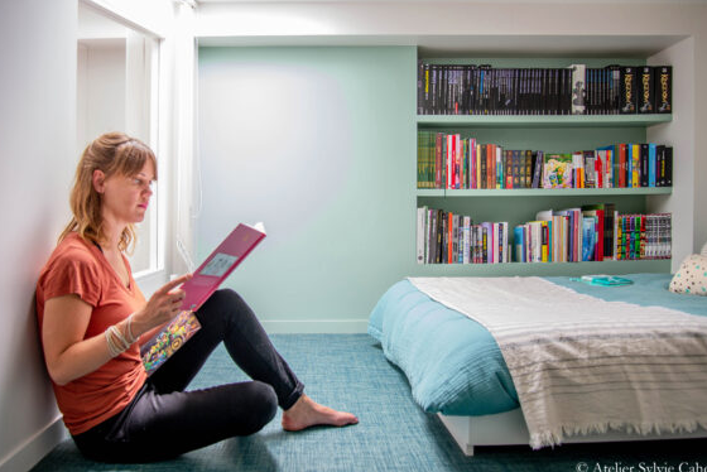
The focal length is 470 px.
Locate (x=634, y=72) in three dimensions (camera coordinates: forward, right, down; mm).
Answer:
(3028, 1826, -1063)

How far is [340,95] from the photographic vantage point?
3.08 m

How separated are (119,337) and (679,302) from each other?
2140 mm

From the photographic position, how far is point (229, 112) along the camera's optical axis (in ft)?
10.1

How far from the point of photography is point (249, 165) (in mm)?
3084

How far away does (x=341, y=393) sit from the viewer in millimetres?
2061

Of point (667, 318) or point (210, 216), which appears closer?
point (667, 318)

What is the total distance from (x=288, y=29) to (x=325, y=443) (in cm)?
235

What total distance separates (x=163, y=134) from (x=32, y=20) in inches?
55.2

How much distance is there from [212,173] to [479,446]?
2.30 meters

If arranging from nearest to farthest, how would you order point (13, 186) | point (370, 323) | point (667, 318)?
point (13, 186)
point (667, 318)
point (370, 323)

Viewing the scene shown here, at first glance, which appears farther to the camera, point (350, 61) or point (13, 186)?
point (350, 61)

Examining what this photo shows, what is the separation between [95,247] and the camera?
1357 millimetres

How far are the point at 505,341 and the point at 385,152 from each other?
185 centimetres

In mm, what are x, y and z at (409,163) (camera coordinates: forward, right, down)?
(3065, 370, -478)

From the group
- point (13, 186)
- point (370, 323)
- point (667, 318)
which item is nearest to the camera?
point (13, 186)

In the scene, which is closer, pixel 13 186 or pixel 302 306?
pixel 13 186

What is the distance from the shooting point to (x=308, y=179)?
3091mm

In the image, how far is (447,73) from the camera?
3.00 m

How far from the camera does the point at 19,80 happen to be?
4.45 ft

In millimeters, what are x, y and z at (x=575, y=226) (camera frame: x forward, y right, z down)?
(3070, 1456, -63)

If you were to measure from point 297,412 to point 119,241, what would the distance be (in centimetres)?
85

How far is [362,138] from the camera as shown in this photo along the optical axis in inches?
121
